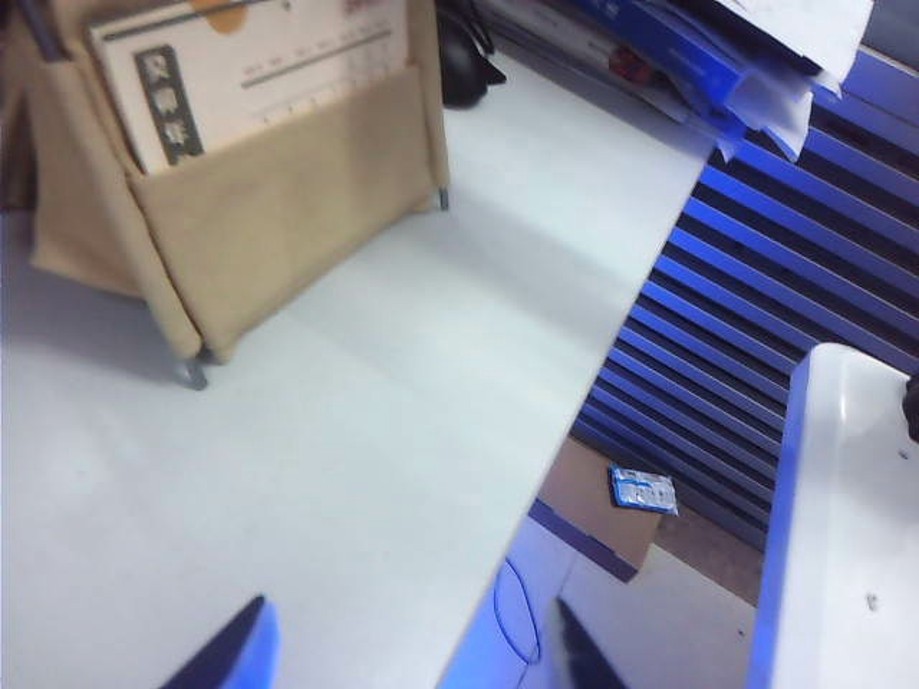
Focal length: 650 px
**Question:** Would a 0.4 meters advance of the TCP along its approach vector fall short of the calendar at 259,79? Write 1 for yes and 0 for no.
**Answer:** 0

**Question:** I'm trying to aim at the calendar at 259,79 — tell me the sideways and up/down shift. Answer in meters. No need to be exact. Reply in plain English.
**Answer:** I'd say 0.08 meters to the left and 0.05 meters up.

